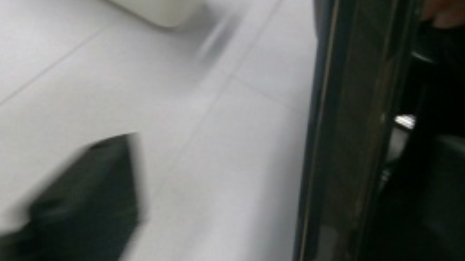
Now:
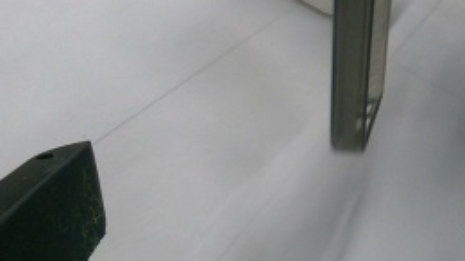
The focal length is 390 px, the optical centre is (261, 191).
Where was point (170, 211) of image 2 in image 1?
out of view
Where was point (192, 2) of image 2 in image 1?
out of view
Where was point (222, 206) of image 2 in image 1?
out of view
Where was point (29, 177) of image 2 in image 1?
on the gripper
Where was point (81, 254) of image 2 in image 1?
on the gripper
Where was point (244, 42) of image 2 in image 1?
[55, 64]
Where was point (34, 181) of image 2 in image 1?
on the gripper
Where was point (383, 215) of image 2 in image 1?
out of view
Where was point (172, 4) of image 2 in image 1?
out of view
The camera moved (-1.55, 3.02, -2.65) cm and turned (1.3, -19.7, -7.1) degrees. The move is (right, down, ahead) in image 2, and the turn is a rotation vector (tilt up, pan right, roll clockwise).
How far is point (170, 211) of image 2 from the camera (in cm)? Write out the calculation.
Same point in image 1: out of view, so can't triangulate
Depth by eye ≈ 19.2 cm
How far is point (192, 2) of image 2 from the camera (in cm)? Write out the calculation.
Same point in image 1: out of view, so can't triangulate
Depth by eye ≈ 30.1 cm
